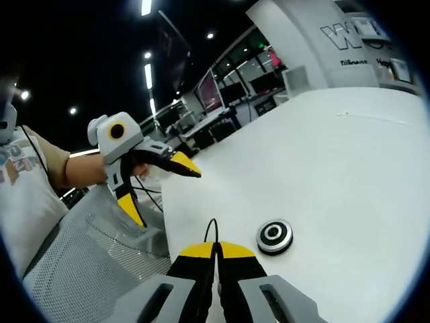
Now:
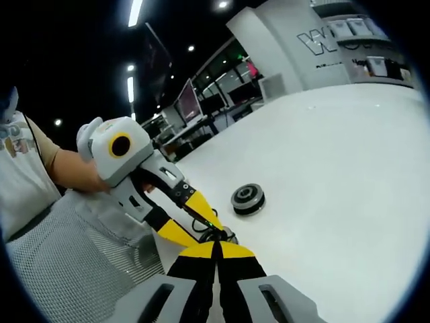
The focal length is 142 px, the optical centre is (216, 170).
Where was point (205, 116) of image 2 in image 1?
[227, 108]
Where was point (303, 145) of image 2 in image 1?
[337, 165]
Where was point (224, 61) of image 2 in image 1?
[245, 49]
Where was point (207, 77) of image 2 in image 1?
[228, 64]
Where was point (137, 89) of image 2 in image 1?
[155, 76]
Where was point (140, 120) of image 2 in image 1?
[159, 105]
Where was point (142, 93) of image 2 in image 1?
[160, 80]
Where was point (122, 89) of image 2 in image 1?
[139, 76]
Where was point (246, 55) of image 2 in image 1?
[267, 44]
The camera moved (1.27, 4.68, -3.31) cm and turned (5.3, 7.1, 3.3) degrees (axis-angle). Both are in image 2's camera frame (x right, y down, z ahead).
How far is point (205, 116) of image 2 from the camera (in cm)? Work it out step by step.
In image 1: (227, 108)
Lens distortion: too large to triangulate
Estimated depth ≈ 71.1 cm
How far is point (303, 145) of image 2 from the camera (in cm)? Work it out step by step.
In image 1: (337, 165)
Lens distortion: too large to triangulate
Estimated depth ≈ 23.1 cm
